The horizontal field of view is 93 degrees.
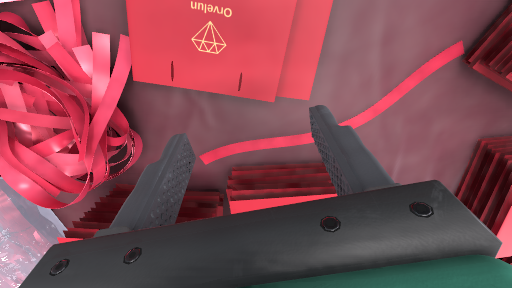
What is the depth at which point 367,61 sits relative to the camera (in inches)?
10.23

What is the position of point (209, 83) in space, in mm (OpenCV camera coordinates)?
(-49, -64, 257)

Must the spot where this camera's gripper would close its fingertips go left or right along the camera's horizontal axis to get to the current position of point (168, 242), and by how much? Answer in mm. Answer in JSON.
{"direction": "left", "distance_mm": 19}

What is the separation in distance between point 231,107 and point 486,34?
269mm

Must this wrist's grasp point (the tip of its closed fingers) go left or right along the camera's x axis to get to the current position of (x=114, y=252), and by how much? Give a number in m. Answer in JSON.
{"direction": "left", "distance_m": 0.033}

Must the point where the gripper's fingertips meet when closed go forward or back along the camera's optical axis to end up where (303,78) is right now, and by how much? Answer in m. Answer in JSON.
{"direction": "forward", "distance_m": 0.108}

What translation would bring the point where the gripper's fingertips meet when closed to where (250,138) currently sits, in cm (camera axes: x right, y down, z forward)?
(-0.3, -0.1, 15.3)

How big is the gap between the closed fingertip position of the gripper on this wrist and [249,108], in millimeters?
137

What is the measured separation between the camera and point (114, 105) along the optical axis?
24.5 cm

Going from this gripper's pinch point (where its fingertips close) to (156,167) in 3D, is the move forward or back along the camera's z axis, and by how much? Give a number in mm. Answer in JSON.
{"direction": "back", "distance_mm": 32}

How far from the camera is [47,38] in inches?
9.00

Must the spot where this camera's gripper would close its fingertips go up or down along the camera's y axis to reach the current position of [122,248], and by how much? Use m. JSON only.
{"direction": "down", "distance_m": 0.034}

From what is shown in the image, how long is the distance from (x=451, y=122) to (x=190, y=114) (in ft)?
1.045

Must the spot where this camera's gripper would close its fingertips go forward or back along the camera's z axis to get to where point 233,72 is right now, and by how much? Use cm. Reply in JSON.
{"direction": "forward", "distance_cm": 9.8}

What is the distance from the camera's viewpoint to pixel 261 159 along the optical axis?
32.2 centimetres

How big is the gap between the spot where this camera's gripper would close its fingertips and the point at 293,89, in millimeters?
134

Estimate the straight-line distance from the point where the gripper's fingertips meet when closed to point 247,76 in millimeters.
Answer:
119

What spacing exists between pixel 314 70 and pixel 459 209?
0.223 m

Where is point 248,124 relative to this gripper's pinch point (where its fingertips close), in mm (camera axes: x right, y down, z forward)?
(-5, -17, 143)

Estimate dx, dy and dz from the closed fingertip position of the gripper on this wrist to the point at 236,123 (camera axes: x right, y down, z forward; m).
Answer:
(-0.019, -0.018, 0.142)
